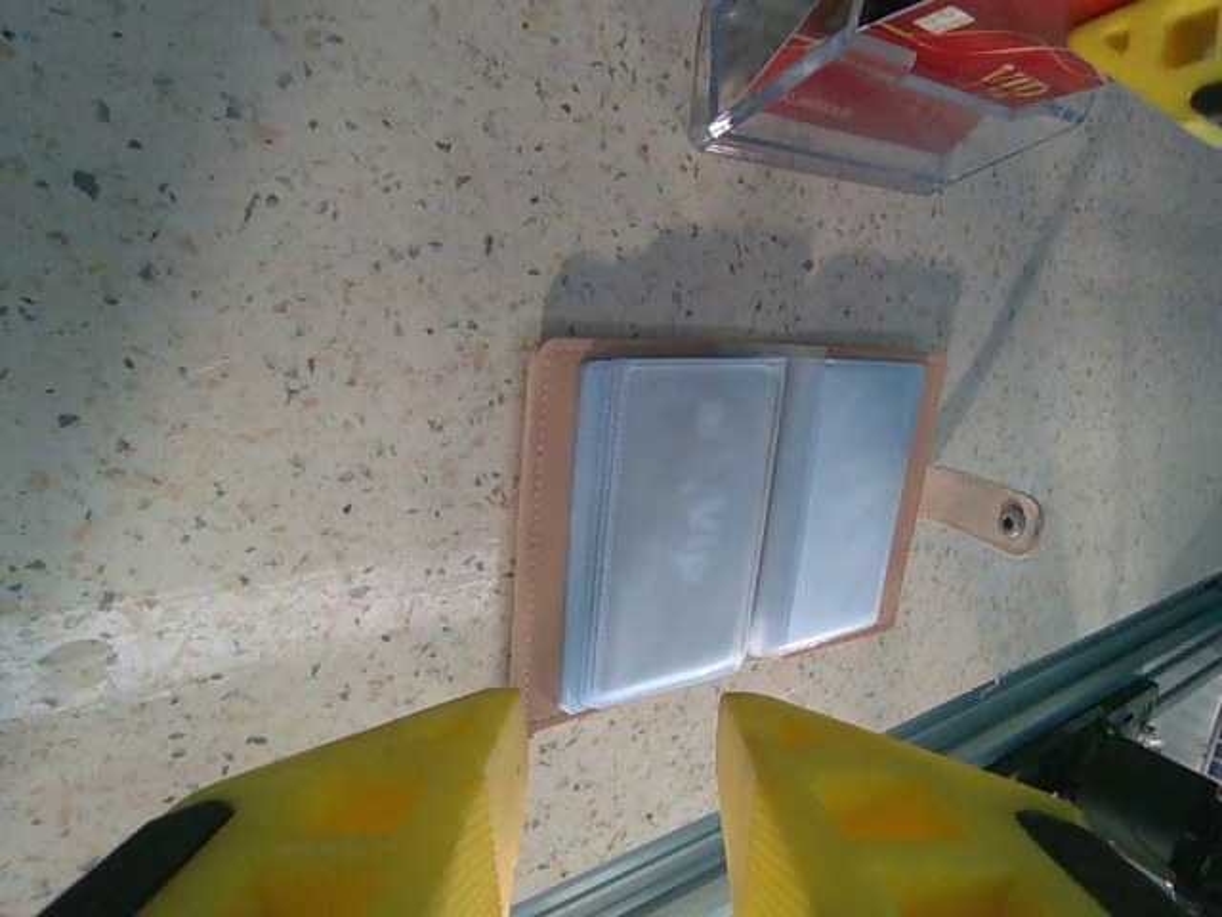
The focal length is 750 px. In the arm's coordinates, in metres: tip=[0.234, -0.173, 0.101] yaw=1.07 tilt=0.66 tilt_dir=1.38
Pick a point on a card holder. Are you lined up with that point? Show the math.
Card holder: pixel (736, 516)
Going straight down, the gripper lands at: (378, 519)
Error right in the picture ≈ 0.097 m
Error up in the picture ≈ -0.017 m
Picture right, in the arm's axes = (cos(yaw), sin(yaw)) = (cos(1.07), sin(1.07)) = (0.480, 0.877)
Picture up, in the arm's axes = (-sin(yaw), cos(yaw)) = (-0.877, 0.480)
Move = error right × picture right + error up × picture up = 0.097 × (0.480, 0.877) + (-0.017) × (-0.877, 0.480) = (0.061, 0.077) m
New position = tip + move = (0.234, -0.173) + (0.061, 0.077) = (0.295, -0.096) m
Distance to move = √(0.061² + 0.077²) = 0.098 m
Lined up (within 0.02 m)? 0.098 ≥ 0.02, so no
